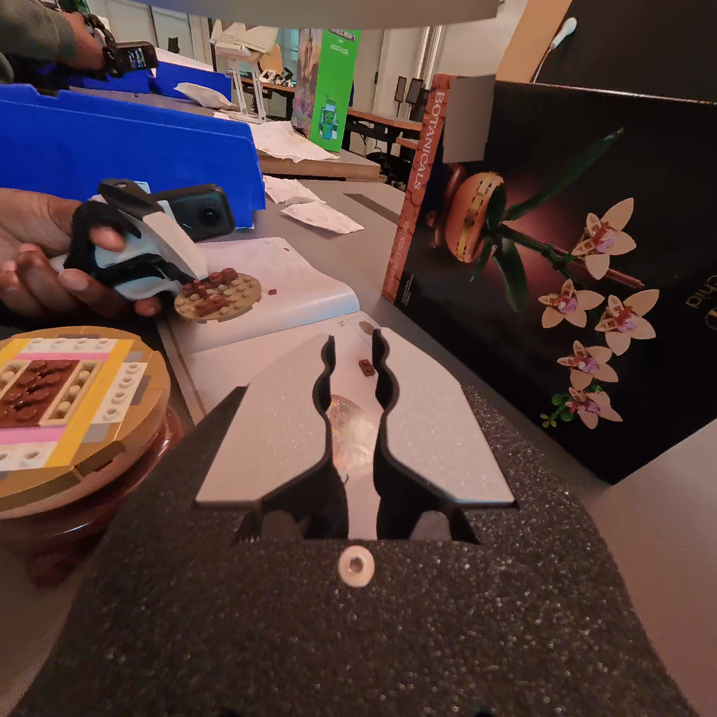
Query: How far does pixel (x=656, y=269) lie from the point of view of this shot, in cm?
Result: 15.5 centimeters.
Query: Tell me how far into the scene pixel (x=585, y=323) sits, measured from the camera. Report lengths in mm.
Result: 187 millimeters.
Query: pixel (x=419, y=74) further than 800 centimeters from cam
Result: Nope.
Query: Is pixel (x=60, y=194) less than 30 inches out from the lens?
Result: Yep.
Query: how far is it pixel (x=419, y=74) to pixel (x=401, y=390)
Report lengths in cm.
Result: 659.8 centimeters.
